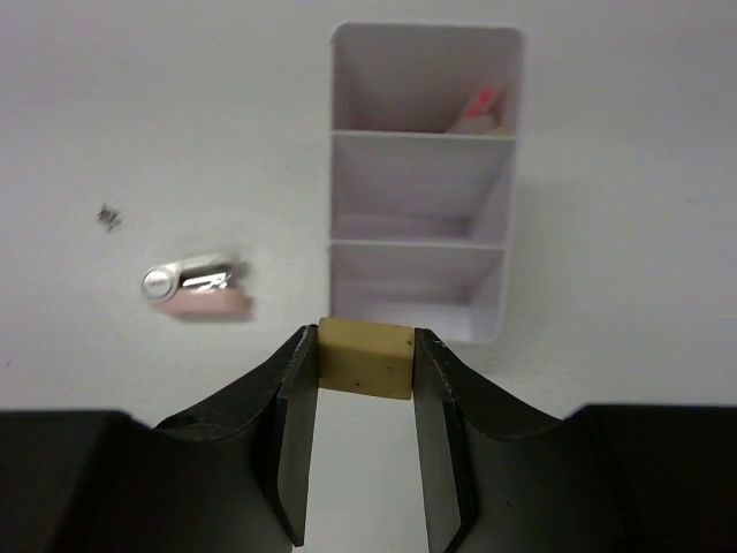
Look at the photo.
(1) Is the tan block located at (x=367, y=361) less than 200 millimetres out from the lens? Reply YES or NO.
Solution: YES
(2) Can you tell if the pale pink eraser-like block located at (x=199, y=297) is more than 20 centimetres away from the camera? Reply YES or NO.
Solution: YES
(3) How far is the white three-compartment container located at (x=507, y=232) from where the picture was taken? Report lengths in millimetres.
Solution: That's 233 millimetres.
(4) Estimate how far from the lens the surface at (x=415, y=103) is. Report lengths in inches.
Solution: I'd estimate 10.6 inches.
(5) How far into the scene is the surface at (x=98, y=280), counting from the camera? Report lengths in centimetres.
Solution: About 32.7 centimetres.
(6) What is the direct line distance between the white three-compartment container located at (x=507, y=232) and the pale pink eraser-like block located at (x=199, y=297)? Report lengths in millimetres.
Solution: Estimated: 197 millimetres.
